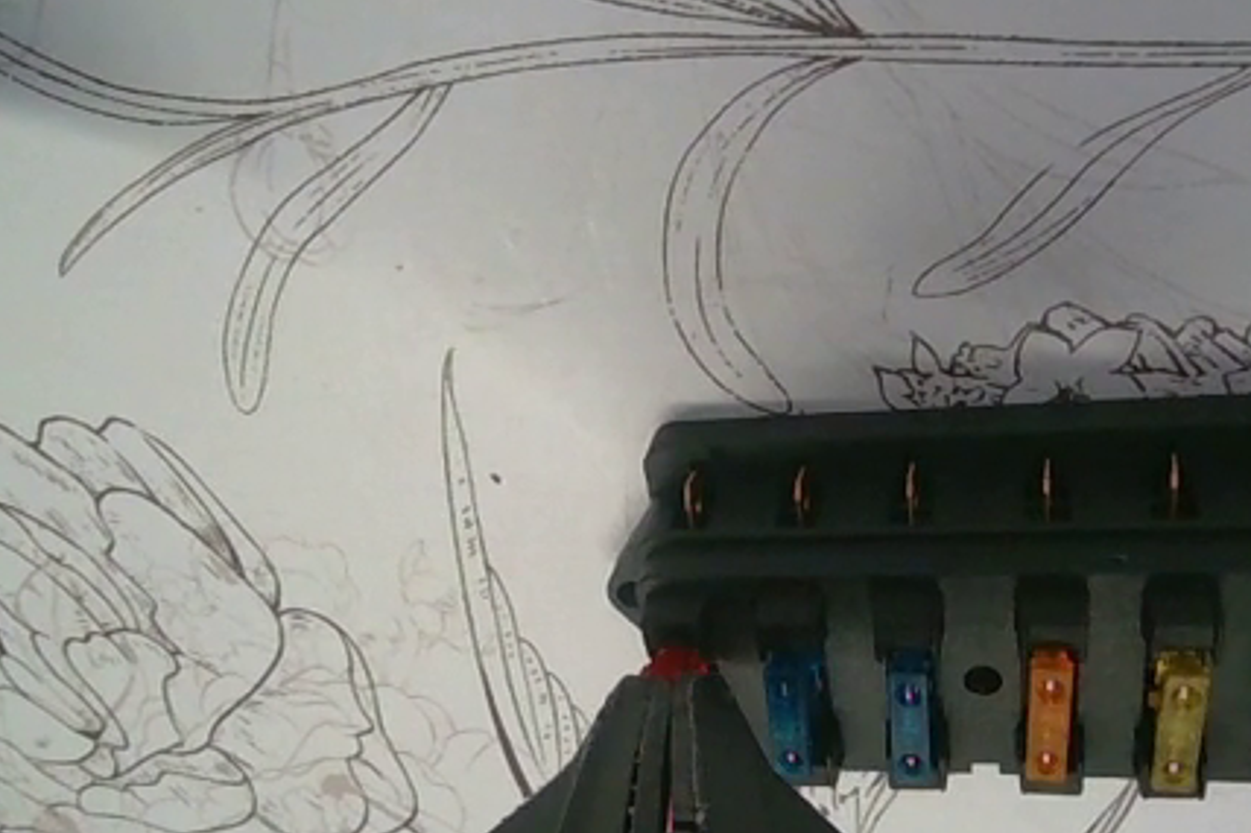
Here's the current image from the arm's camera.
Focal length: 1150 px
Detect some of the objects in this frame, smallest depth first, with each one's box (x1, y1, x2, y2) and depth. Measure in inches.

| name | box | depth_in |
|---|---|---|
| yellow fuse | [1149, 652, 1213, 795] | 5.4 |
| yellow fuse | [1023, 649, 1076, 789] | 5.7 |
| blue fuse | [886, 652, 941, 789] | 5.7 |
| blue fuse | [766, 652, 830, 783] | 5.9 |

